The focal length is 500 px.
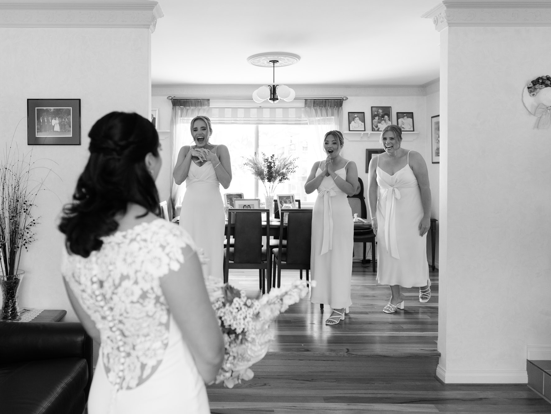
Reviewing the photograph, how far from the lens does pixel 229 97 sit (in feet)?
24.1

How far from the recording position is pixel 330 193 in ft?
13.3

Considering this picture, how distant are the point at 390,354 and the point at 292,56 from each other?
3.28 meters

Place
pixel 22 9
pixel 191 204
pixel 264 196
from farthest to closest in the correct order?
1. pixel 264 196
2. pixel 191 204
3. pixel 22 9

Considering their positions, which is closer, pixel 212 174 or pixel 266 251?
pixel 212 174

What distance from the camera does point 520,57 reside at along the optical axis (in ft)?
10.7

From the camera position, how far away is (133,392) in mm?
1219

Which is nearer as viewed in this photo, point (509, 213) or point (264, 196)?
point (509, 213)

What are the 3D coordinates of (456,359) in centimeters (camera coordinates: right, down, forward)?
(120, 101, 333)

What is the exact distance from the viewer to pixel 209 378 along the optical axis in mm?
1254

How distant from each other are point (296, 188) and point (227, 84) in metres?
1.86

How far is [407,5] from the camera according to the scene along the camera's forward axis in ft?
12.0

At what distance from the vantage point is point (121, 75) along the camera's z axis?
3294mm

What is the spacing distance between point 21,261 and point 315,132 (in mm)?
4911

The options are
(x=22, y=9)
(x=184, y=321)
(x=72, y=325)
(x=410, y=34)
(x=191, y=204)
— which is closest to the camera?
(x=184, y=321)

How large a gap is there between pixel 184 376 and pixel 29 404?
118cm

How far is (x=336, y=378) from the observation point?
3316 mm

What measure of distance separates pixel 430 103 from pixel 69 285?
671cm

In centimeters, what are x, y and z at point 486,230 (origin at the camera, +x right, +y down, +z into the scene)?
(139, 16, 332)

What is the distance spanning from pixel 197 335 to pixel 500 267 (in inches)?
109

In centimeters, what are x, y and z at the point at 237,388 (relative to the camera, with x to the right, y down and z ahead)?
(-25, 116, 318)

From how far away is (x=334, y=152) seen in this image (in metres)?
4.04
